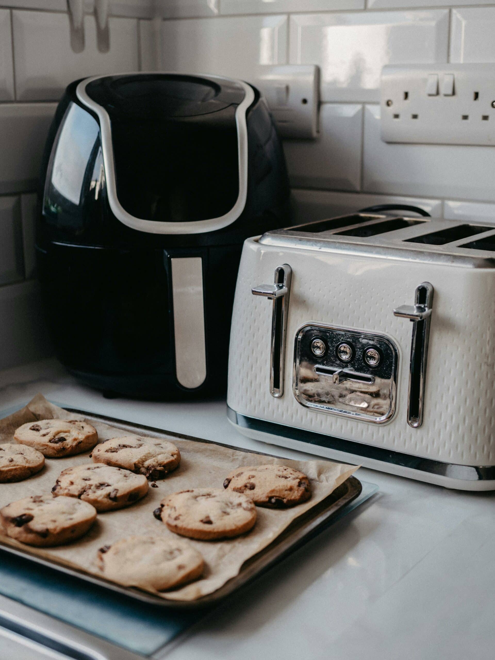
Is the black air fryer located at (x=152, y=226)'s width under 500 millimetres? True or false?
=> True.
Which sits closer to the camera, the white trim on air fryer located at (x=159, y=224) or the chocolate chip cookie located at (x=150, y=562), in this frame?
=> The chocolate chip cookie.
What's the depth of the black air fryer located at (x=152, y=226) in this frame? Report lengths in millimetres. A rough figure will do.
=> 1123 millimetres.
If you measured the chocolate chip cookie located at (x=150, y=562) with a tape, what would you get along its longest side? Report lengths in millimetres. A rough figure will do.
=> 79 millimetres.
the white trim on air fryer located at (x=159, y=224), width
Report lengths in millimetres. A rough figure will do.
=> 163 millimetres.
